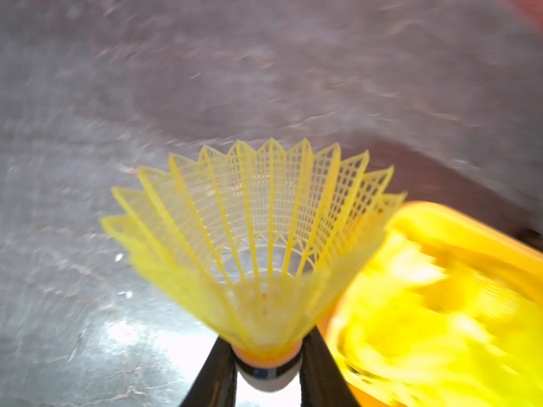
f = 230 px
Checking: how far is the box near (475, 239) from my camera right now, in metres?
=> 0.174m
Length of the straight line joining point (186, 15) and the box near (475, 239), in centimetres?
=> 28.1cm
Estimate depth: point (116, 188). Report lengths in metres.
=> 0.178m
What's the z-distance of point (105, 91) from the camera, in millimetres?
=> 176mm
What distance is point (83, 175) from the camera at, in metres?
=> 0.174m
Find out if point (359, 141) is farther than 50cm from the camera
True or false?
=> false
